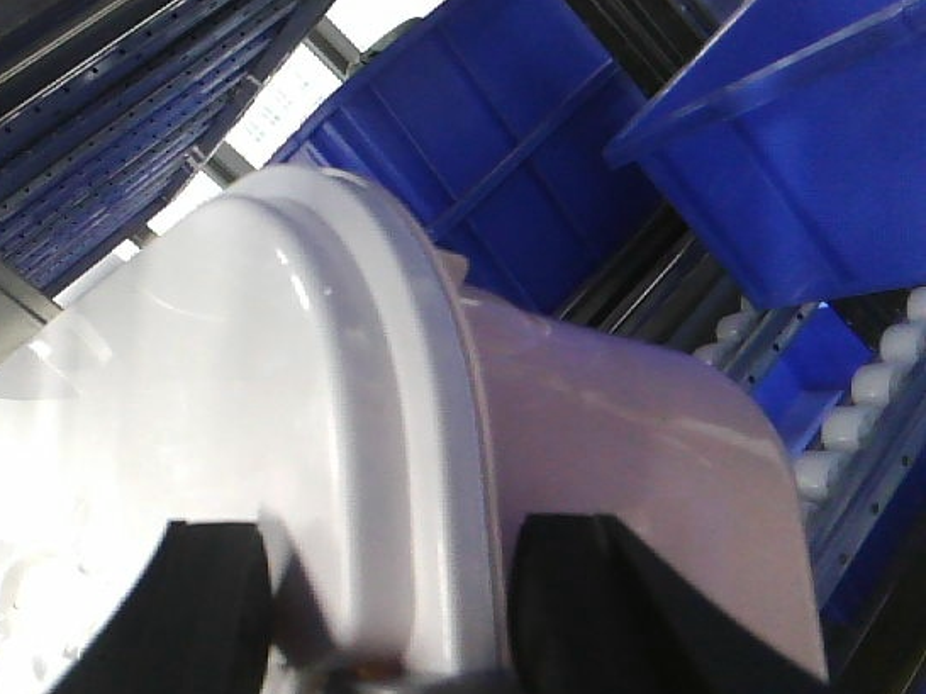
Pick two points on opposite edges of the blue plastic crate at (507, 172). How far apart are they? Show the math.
True size ≈ 29.9 cm
Edges: (388, 48), (595, 265)
Size in the image = √((595 − 388)² + (265 − 48)²) = 300 px
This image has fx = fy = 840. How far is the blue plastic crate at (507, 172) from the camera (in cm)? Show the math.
Depth = focal length × true size ÷ size in the image = 840 × 29.9 ÷ 300 = 83.7 cm
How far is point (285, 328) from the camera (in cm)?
11.8
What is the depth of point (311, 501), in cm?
10.8
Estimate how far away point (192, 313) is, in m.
0.14
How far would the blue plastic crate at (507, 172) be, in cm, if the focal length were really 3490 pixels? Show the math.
Depth = focal length × true size ÷ size in the image = 3490 × 29.9 ÷ 300 = 347.8 cm
